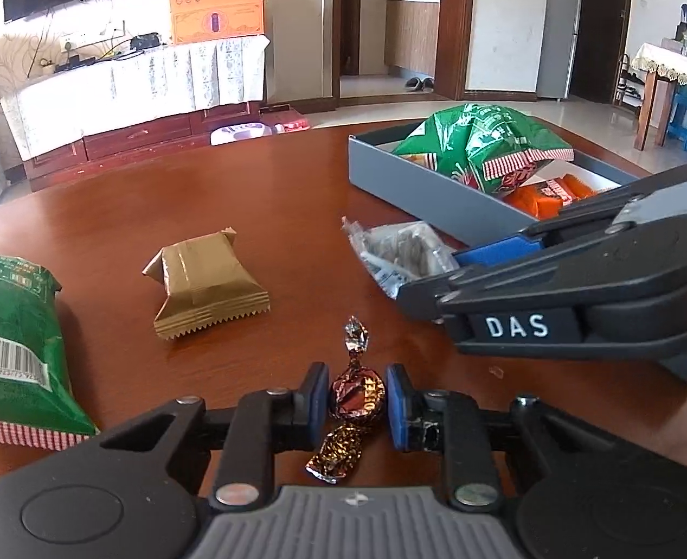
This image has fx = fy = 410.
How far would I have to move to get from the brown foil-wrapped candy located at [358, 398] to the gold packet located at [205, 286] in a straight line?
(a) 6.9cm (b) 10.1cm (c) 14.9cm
b
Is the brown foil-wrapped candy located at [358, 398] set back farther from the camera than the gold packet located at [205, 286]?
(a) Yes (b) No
b
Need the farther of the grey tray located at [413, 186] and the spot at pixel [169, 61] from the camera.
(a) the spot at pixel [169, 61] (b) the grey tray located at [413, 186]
a
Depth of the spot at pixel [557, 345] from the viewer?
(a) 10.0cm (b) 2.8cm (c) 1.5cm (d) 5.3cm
a
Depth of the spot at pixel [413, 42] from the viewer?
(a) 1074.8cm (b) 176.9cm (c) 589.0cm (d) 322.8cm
d
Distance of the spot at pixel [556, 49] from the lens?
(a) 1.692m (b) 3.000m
b
